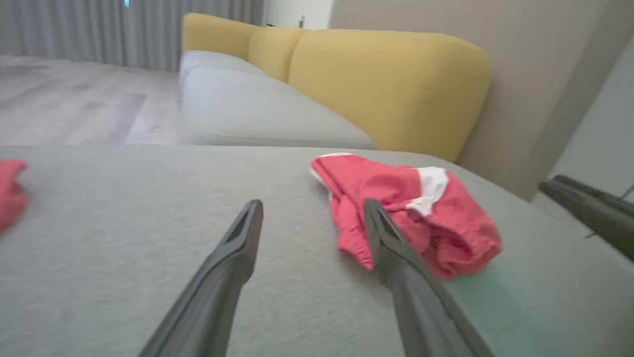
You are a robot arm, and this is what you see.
Not the pixel distance, the real one: how far is the spot at column 387, row 64 from the spot at column 187, row 81?
A: 48.6 centimeters
B: 87.1 centimeters
-> B: 87.1 centimeters
quick q: the spot at column 325, row 324 farther from cam than the spot at column 105, row 161?
A: Yes
B: No
-> B: No
Tell me the distance from the viewpoint to the spot at column 595, row 262.
A: 52.3 centimeters
B: 36.4 centimeters
-> B: 36.4 centimeters
What's the spatial distance between the spot at column 595, row 262 and the spot at column 325, row 324?
A: 14.3 centimeters
B: 45.1 centimeters
C: 80.1 centimeters
D: 25.3 centimeters
-> B: 45.1 centimeters
What's the depth to the spot at column 187, row 81?
A: 52.3 centimeters
B: 114.9 centimeters
-> B: 114.9 centimeters
If I drew a straight line from the spot at column 525, row 24 to the spot at column 105, row 161, how long would it be?
A: 51.0 centimeters
B: 511.3 centimeters
C: 110.0 centimeters
D: 237.1 centimeters
-> C: 110.0 centimeters
